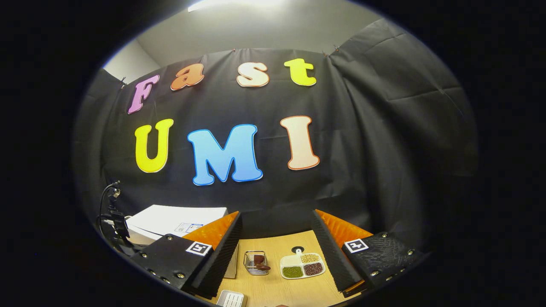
Q: Compared with point (275, 95), is point (189, 206) closer to the camera? Write 1 for yes and 0 for no.
A: 1
Q: How far is point (307, 82) from point (228, 118)?
A: ~53.9 cm
Q: Tell me the distance between the camera and point (307, 82).
A: ~70.9 cm
Q: Distance of point (228, 118) from camera < 30 cm? Write 1 for yes and 0 for no.
A: 0
Q: i need the depth for point (247, 92)
A: ~65.1 cm
Q: From point (275, 95), how far is point (247, 92)?
A: ~15.8 cm
Q: Point (223, 100) — depth?
A: ~62.3 cm
